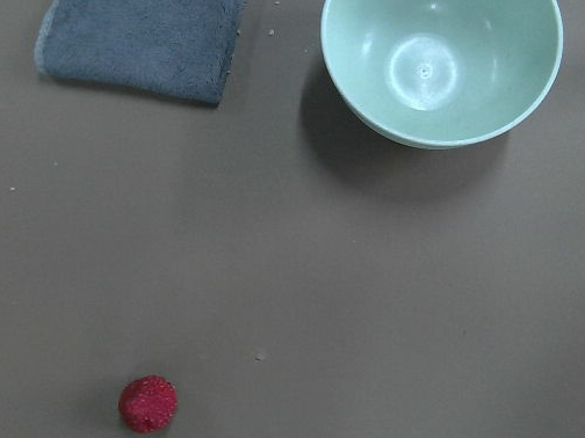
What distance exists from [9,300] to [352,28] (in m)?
0.27

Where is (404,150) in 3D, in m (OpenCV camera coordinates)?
(0.072, -0.045, 0.343)

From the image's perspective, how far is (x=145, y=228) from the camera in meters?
0.34

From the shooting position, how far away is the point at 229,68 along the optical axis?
0.36 meters

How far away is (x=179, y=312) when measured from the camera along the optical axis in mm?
337

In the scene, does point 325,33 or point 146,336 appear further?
point 146,336

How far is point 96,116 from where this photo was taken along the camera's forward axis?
359 mm

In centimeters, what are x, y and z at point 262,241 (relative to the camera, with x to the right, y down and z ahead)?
(-1.9, 1.4, 34.0)

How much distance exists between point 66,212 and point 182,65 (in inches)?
4.74

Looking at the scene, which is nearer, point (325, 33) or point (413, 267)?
point (325, 33)

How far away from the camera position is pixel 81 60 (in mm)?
353

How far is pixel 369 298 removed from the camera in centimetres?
33.0

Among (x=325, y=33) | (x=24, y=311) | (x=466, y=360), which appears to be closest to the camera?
(x=325, y=33)

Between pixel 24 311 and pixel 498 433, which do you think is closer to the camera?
pixel 498 433

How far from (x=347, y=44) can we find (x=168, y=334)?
0.689 feet

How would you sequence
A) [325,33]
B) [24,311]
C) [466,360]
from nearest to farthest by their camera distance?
[325,33], [466,360], [24,311]

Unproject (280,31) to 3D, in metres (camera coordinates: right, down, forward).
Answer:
(-0.008, -0.126, 0.360)

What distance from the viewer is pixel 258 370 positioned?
32.9 cm

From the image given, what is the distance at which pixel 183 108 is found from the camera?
35.6 cm

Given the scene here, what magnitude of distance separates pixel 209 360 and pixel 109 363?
61mm

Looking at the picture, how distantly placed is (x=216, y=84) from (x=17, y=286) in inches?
7.05

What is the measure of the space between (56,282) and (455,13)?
1.006 ft

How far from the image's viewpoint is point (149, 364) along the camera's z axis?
13.12 inches
